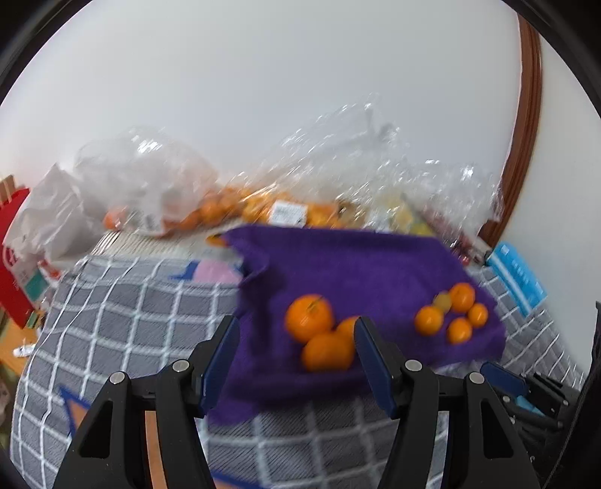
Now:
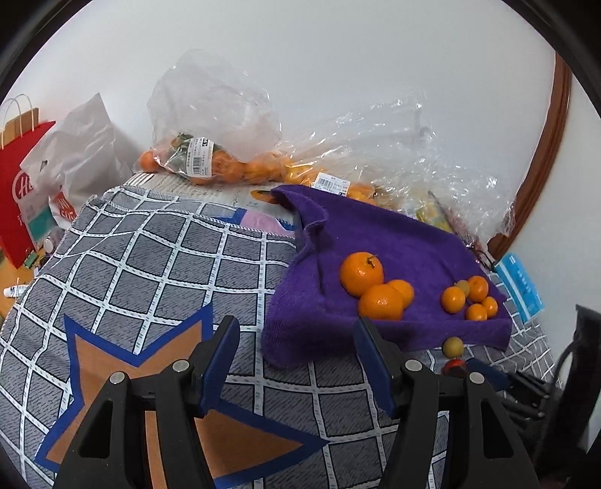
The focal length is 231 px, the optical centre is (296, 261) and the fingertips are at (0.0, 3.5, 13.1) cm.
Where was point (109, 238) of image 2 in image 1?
[82, 312]
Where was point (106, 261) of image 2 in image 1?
[81, 336]
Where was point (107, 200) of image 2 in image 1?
[78, 272]
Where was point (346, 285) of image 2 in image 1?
[291, 334]
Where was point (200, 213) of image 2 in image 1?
[155, 275]
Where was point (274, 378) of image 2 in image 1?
[219, 432]
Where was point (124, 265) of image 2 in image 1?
[96, 338]
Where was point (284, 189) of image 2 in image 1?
[231, 235]
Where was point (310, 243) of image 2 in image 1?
[241, 302]
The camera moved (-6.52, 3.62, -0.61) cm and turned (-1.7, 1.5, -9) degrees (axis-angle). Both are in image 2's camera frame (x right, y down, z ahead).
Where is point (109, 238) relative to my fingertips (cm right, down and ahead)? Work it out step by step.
Match in image 1: (82, 312)
Lens distortion: too large to triangulate
Depth by eye ≈ 16.9 cm
Right of the camera ≈ -18.3 cm
Down from the camera ≈ -2.3 cm
Offset = (right, down, depth) - fingertips = (-18.3, -2.3, 16.9) - (0.0, 3.5, 13.1) = (-18.3, -5.8, 3.8) cm
Would the fingertips close on that exact spot? no
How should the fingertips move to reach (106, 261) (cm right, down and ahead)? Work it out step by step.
Match in image 1: (81, 336)
Lens distortion: too large to triangulate
Depth by eye ≈ 14.9 cm
Right of the camera ≈ -16.5 cm
Down from the camera ≈ 0.0 cm
Offset = (right, down, depth) - fingertips = (-16.5, 0.0, 14.9) - (0.0, 3.5, 13.1) = (-16.5, -3.5, 1.8) cm
Would the fingertips close on that exact spot? no
